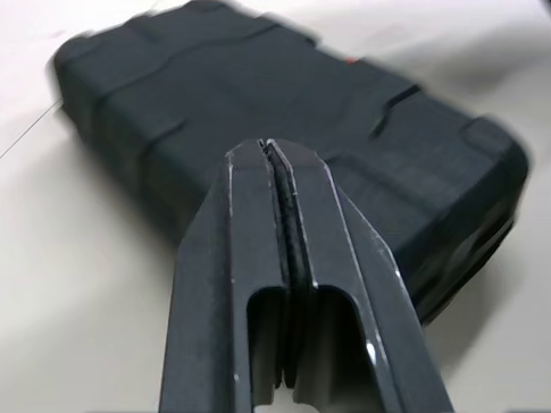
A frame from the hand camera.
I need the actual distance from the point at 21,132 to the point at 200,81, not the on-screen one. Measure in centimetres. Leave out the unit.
16.9
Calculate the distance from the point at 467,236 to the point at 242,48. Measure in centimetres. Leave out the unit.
16.2
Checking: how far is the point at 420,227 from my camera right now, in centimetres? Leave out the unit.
15.6
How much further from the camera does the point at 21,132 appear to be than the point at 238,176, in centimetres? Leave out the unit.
23.8
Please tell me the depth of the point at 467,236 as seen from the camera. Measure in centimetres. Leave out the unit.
17.4
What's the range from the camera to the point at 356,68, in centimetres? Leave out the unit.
23.8
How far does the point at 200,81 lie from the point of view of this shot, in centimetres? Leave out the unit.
22.9
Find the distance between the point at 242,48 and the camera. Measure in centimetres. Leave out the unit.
25.7
